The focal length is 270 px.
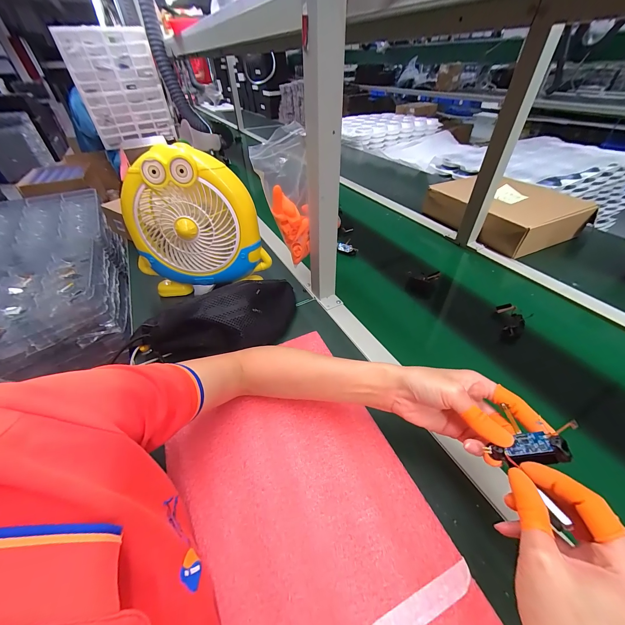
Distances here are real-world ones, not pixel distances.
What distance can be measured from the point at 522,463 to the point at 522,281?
0.57 metres

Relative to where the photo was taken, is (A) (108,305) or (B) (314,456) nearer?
(B) (314,456)

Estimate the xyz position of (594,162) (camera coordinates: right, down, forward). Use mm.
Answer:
(990, -526, 960)

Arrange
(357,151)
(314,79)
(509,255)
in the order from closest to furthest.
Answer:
(314,79), (509,255), (357,151)

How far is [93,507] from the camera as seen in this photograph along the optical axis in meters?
0.17

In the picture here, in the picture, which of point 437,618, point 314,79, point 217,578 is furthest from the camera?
point 314,79

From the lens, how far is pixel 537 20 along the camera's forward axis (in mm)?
445

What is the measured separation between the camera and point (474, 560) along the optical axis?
0.27m

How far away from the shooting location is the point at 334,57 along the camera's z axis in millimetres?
299

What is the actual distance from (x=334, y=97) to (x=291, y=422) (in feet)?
1.36

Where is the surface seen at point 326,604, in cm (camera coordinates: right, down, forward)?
(1.3, 26.4, 24.7)

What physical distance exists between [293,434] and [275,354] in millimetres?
107

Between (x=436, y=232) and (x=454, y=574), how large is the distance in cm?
74.1

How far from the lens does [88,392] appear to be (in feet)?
0.65

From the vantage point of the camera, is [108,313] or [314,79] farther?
[108,313]

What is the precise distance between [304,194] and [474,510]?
50.2 cm

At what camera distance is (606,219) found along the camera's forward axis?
1.16 m

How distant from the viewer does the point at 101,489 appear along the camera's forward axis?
0.17 m

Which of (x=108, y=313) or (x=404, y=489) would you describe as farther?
(x=108, y=313)

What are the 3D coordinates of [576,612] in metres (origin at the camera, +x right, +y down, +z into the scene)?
(0.149, 0.170, 0.154)

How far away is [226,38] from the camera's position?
59.0 centimetres

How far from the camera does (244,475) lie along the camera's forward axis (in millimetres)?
326

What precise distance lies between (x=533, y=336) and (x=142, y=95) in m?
2.28
